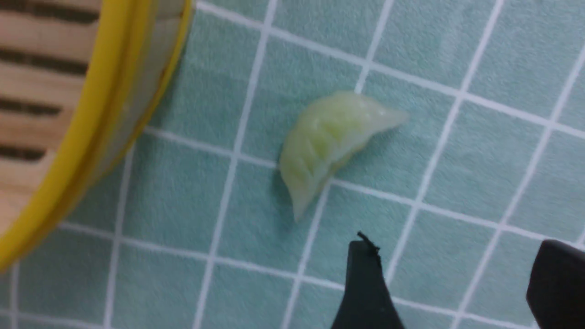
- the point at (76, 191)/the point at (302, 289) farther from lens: The point at (302, 289)
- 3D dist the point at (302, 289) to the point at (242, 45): 10.9 centimetres
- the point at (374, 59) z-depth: 15.7 centimetres
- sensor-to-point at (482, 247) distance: 18.5 centimetres
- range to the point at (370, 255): 10.5 centimetres
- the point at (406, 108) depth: 16.4 centimetres
